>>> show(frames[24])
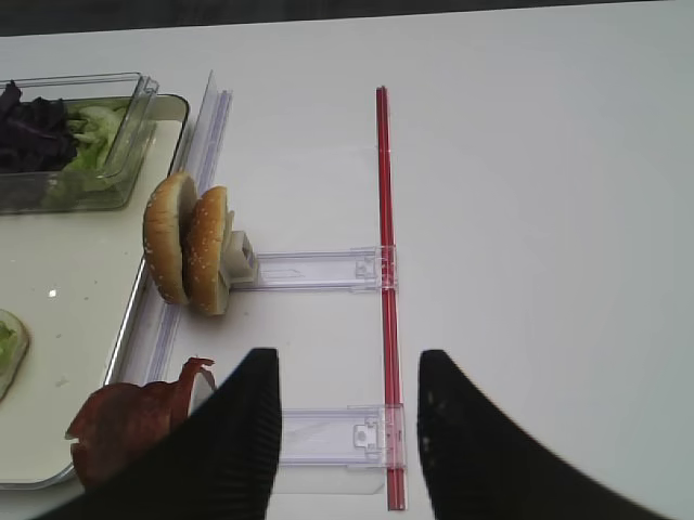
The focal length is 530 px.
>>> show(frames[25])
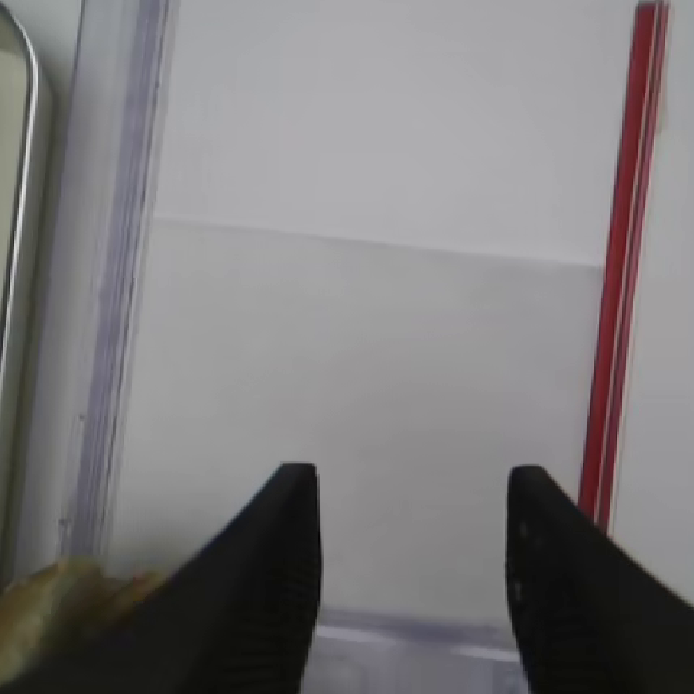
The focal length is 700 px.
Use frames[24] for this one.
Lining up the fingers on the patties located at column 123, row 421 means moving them 12.3 centimeters to the left and 13.2 centimeters down.
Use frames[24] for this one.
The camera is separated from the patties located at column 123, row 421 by 29.4 centimeters.
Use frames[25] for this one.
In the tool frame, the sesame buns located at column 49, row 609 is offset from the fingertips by 8.3 centimeters to the left, 5.2 centimeters down and 2.3 centimeters forward.
